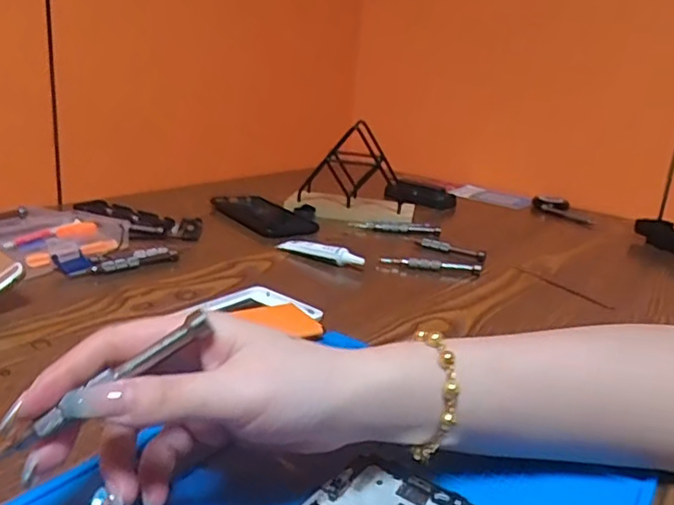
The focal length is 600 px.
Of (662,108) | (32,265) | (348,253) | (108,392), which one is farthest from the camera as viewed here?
(662,108)

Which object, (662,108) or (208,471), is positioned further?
(662,108)

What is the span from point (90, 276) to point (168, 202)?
10.98 inches

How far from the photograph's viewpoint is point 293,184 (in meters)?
1.053

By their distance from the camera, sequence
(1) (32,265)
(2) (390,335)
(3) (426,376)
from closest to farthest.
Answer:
(3) (426,376) < (2) (390,335) < (1) (32,265)

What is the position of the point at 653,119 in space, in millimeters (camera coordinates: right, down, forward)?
(439, -184, 830)

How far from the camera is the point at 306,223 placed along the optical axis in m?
0.734

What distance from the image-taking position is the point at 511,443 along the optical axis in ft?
0.980

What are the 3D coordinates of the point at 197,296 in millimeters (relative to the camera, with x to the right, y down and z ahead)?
(-119, 37, 508)

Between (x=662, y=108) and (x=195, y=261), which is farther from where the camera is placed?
(x=662, y=108)

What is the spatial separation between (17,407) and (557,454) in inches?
10.01

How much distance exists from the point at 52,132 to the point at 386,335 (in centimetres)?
49.3

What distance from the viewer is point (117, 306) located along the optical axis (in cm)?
46.7

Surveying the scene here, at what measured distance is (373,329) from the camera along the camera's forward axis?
481mm

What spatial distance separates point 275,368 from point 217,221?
534 millimetres

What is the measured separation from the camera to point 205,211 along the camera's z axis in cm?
78.5

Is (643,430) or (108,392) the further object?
(643,430)

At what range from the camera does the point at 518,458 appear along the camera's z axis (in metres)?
0.310

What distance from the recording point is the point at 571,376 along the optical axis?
300mm

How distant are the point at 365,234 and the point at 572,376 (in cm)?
46.6

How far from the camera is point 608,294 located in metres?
0.588

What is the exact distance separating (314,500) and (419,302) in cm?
28.6

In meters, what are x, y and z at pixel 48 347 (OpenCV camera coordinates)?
(-0.195, 0.064, 0.403)
